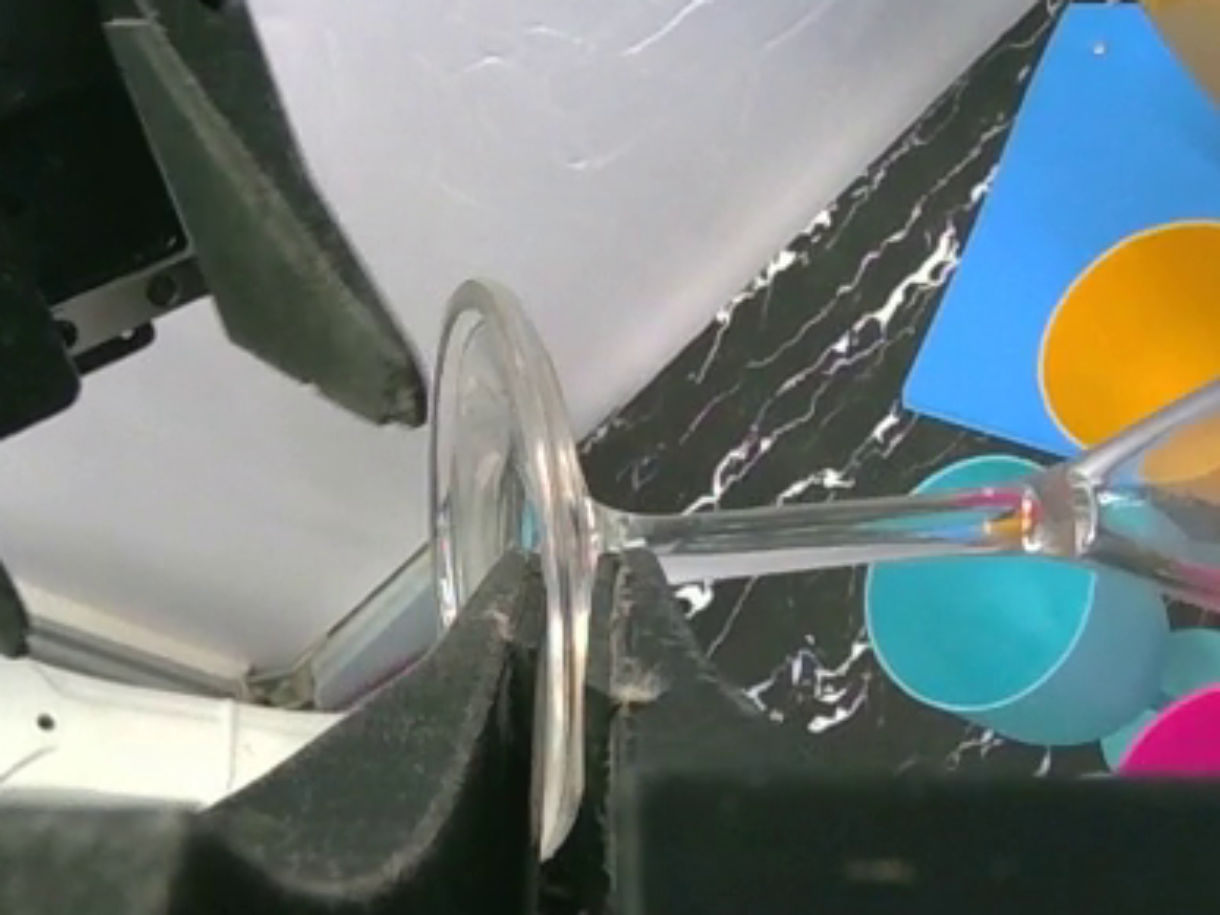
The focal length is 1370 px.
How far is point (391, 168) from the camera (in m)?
0.746
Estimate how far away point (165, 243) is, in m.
0.248
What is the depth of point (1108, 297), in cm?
45.1
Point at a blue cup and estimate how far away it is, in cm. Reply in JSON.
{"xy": [1017, 636], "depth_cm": 47.7}
